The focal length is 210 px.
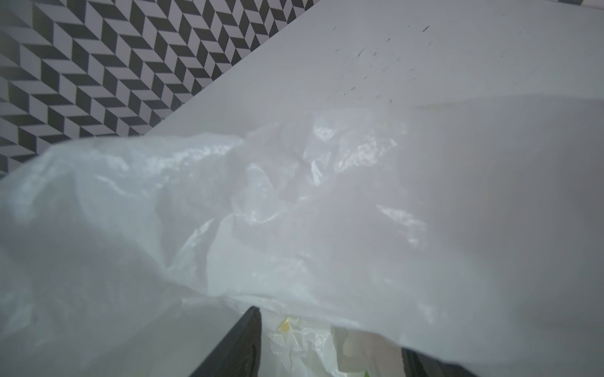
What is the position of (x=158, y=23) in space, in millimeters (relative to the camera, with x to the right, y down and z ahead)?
(-253, -255, 336)

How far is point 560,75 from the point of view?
0.207m

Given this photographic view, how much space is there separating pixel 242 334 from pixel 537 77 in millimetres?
326

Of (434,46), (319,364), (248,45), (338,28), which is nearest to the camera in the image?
(319,364)

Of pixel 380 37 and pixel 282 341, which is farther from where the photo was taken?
pixel 380 37

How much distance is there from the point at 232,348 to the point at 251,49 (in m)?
0.510

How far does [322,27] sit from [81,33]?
35.5 centimetres

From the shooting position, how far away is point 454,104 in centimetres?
22.6

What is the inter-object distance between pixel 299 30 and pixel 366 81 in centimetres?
20.7

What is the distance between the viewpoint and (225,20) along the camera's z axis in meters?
0.388

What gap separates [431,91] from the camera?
24.1 centimetres

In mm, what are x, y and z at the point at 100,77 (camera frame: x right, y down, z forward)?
(-344, -173, 335)

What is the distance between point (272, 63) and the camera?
361 mm

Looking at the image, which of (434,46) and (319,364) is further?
(434,46)

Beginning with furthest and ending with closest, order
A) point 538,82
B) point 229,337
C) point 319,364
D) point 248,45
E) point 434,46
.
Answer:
1. point 248,45
2. point 434,46
3. point 538,82
4. point 319,364
5. point 229,337

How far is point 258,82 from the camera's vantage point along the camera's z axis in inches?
13.65

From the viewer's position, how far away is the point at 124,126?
1.280 feet

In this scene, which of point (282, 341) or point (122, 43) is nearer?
point (282, 341)

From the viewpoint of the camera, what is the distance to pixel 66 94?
32.5 centimetres

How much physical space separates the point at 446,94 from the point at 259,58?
1.031 ft

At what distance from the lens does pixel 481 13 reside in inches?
10.84

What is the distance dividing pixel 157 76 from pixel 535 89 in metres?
0.536

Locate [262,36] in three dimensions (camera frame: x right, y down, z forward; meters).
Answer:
(-0.113, -0.308, 0.441)
